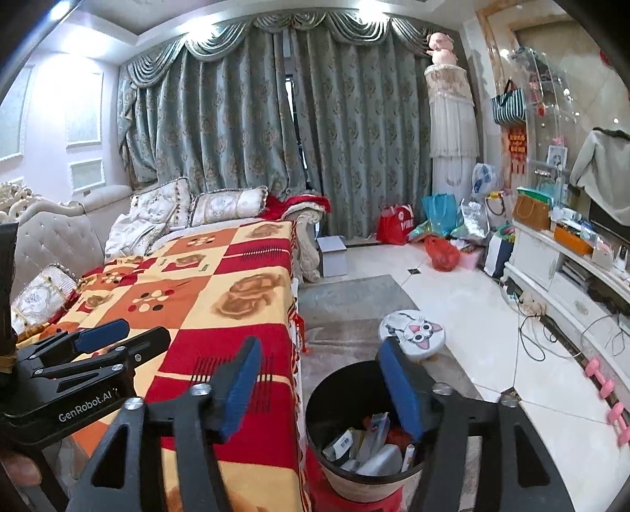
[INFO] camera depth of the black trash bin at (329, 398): 0.36 m
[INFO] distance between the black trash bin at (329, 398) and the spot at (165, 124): 2.44 m
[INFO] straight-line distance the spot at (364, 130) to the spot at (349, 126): 0.13 m
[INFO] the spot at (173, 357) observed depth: 0.38 m
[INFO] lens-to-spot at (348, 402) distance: 0.39 m
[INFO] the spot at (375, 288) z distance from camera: 1.46 m
